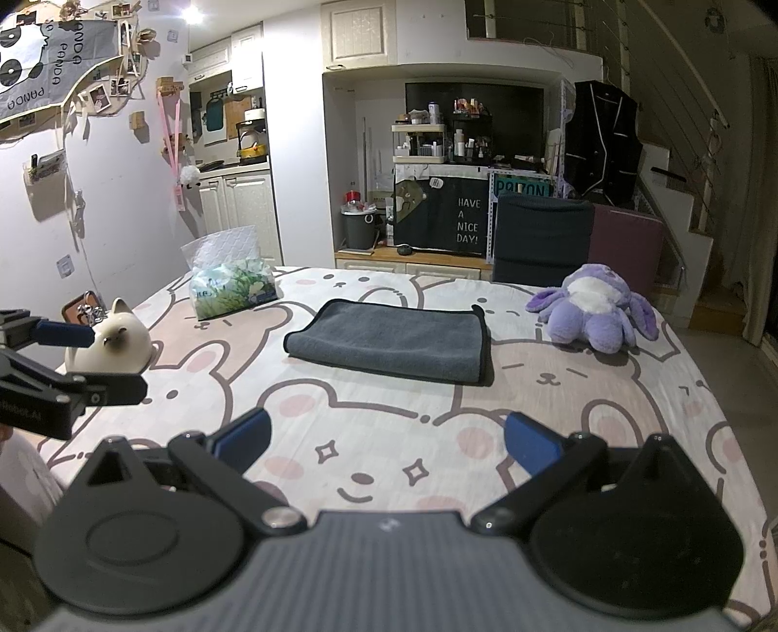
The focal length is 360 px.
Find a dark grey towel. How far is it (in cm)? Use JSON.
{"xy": [363, 336], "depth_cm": 57.5}
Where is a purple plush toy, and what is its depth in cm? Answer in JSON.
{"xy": [587, 308], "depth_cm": 52.7}
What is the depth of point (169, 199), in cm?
109.4
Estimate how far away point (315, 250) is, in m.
2.504
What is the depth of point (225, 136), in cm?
265.8
